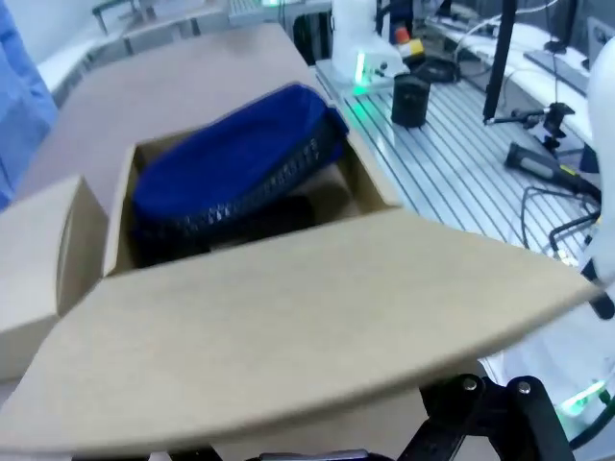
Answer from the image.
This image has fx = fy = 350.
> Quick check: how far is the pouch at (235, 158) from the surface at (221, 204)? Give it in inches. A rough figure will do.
2 inches
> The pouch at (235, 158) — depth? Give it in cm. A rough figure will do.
31 centimeters
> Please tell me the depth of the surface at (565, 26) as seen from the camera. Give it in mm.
885 millimeters
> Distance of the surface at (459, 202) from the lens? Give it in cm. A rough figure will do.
57 centimeters
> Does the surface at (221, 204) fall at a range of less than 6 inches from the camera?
no
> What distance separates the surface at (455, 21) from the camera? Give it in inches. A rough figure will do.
37 inches
